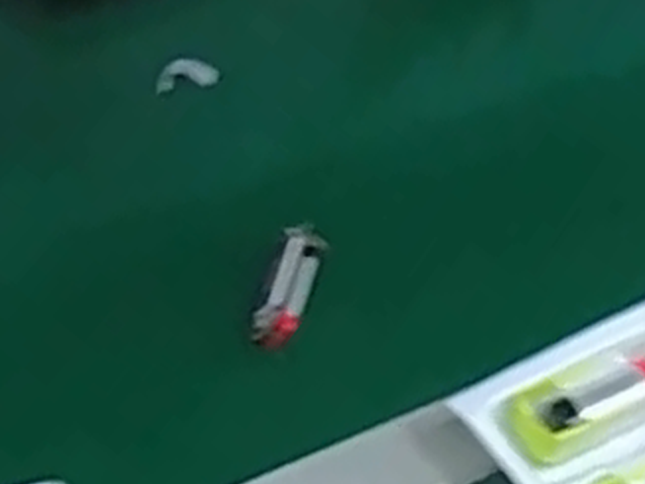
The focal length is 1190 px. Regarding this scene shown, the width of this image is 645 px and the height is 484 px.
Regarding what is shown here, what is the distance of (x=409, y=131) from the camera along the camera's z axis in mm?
981

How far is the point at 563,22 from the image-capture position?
1.00 m

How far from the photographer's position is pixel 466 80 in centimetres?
97.6

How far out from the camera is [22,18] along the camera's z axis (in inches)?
29.78

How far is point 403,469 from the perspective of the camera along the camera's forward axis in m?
0.48

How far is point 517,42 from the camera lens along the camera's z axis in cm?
98.2

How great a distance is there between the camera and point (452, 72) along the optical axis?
96.5 centimetres
